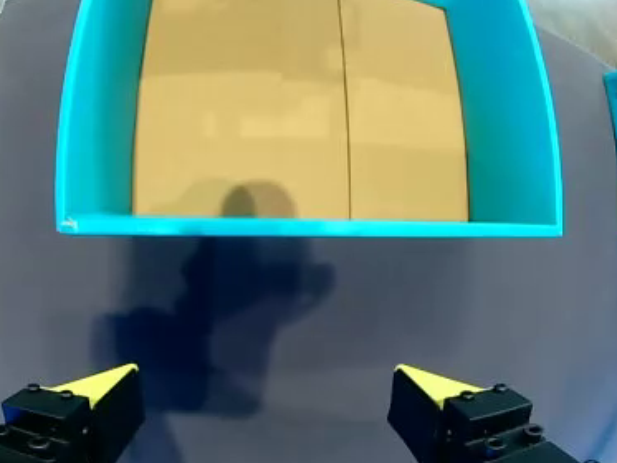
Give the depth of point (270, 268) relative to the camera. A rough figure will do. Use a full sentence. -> Looking through the camera, point (270, 268) is about 33 centimetres away.
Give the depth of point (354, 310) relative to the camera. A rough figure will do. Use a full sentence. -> Looking through the camera, point (354, 310) is about 35 centimetres away.
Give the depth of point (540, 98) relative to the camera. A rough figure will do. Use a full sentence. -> Looking through the camera, point (540, 98) is about 24 centimetres away.
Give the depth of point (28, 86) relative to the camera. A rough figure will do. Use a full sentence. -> Looking through the camera, point (28, 86) is about 28 centimetres away.
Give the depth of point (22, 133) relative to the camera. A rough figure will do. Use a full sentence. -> Looking through the camera, point (22, 133) is about 28 centimetres away.
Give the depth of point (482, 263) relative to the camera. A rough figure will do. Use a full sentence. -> Looking through the camera, point (482, 263) is about 38 centimetres away.
